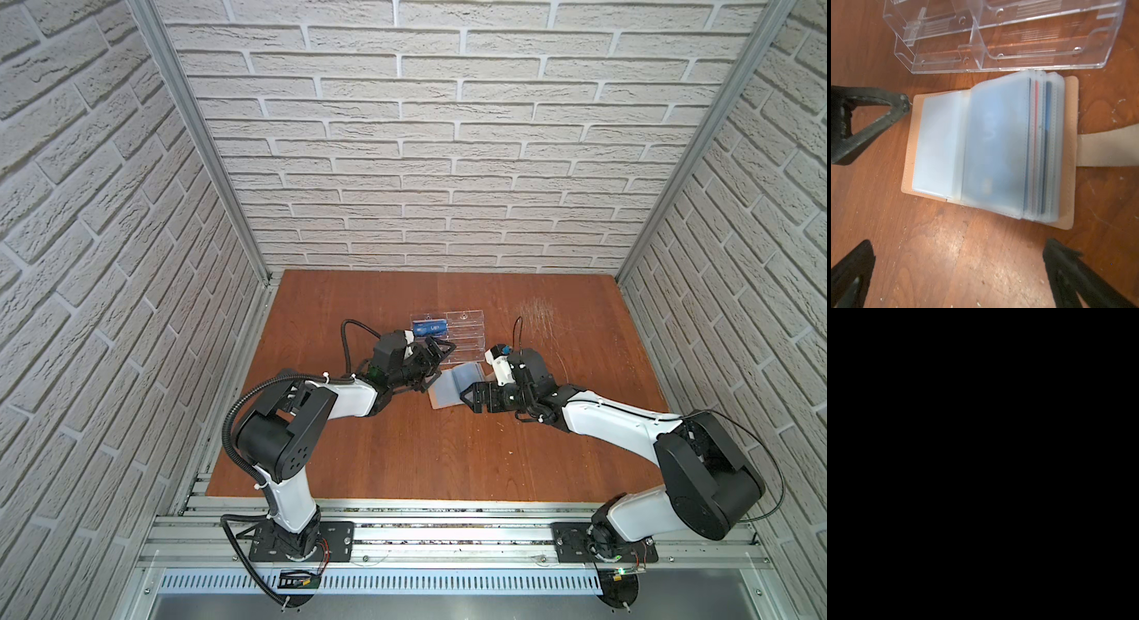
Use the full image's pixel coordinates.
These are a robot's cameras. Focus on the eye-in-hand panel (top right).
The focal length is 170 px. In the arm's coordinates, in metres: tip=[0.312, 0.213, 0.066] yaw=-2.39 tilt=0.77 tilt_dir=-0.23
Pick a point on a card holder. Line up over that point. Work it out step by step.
Card holder: pixel (988, 149)
Where the gripper would land: (994, 225)
Gap right in the picture ≈ 0.004 m
Gap up in the picture ≈ 0.057 m
Picture right, in the arm's axes = (cos(yaw), sin(yaw)) = (cos(-2.39), sin(-2.39)) = (-0.731, -0.683)
Picture up, in the arm's axes = (-sin(yaw), cos(yaw)) = (0.683, -0.731)
Move = gap right * picture right + gap up * picture up = 0.004 * (-0.731, -0.683) + 0.057 * (0.683, -0.731) = (0.036, -0.044) m
New position = tip + move = (0.312, 0.213) + (0.036, -0.044) = (0.348, 0.169) m
Distance to move = sqrt(0.036^2 + (-0.044)^2) = 0.057 m
Lined up before the move (within 0.02 m)? 0.057 >= 0.02, so no
